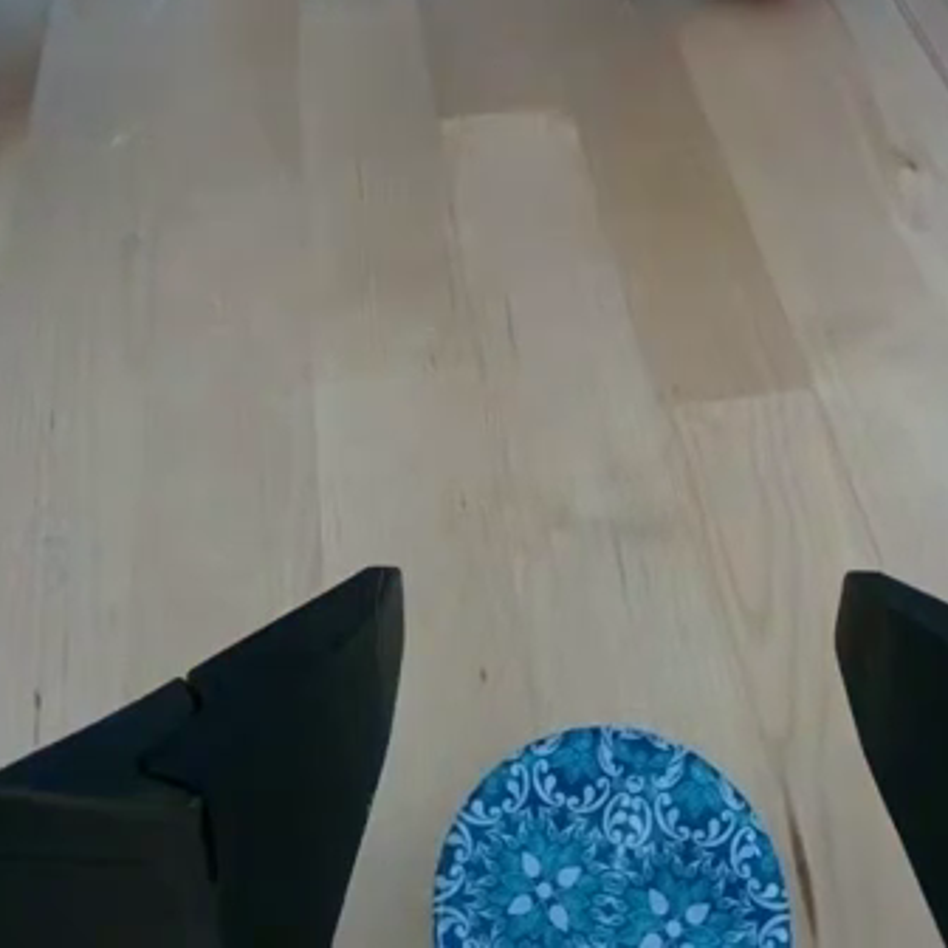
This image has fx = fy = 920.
**Question:** How far must the jaws travel forward to reach the level of the blue patterned tin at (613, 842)?
**Answer:** 34 millimetres

**Question:** How much higher or lower than the tool line is the blue patterned tin, as seen by the wrist camera?
**Answer:** 67 millimetres down

